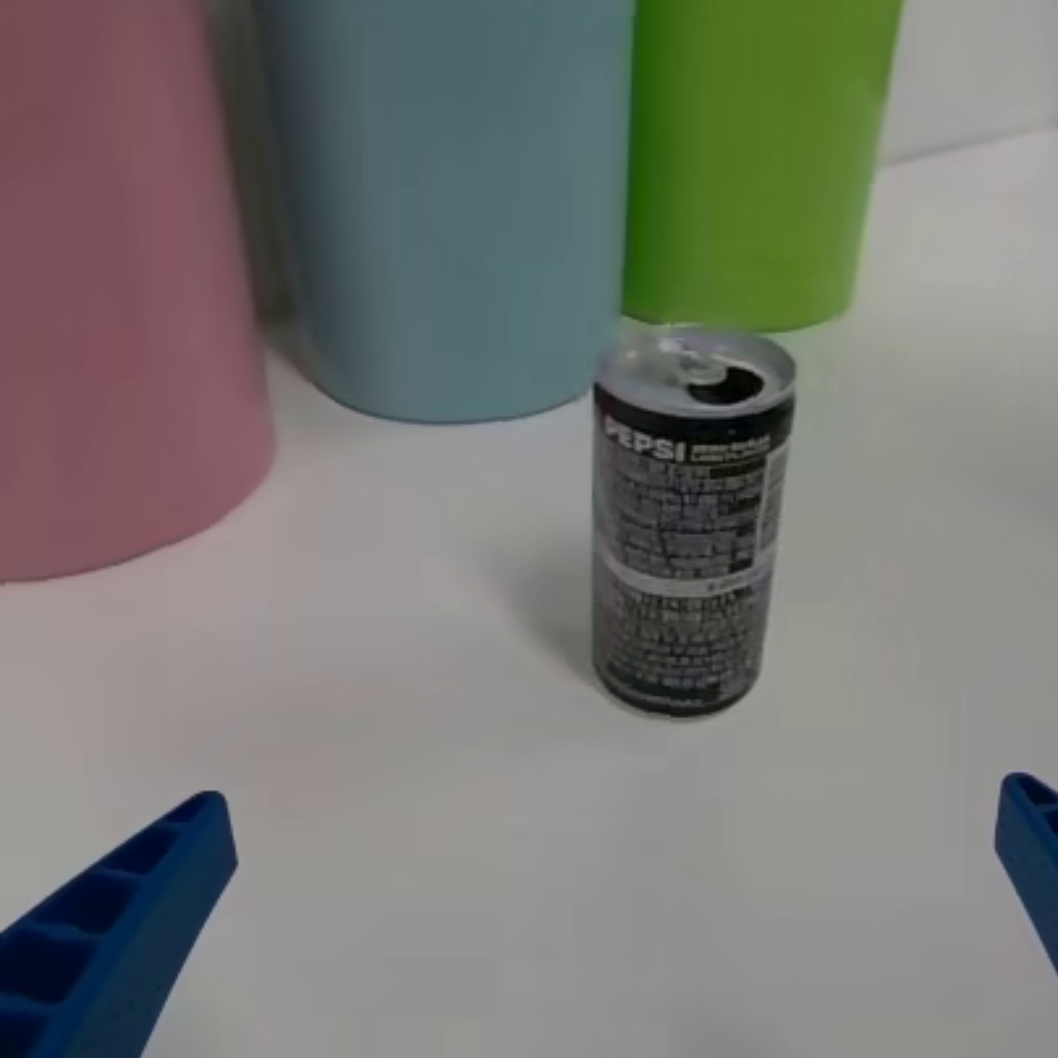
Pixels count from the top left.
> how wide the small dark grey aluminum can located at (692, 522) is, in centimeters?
5.0 centimeters
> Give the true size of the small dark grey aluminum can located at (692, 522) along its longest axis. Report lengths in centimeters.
11.1 centimeters
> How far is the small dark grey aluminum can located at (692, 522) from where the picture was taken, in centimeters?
26.2 centimeters
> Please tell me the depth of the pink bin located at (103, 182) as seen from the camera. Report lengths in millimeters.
301 millimeters
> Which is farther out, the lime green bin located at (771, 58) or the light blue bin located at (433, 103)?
the lime green bin
